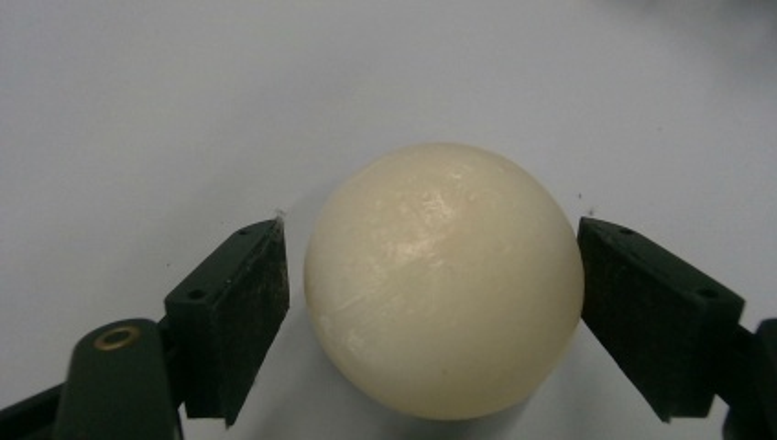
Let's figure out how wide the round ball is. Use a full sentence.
To grasp the round ball, the gripper must open about 0.065 metres.
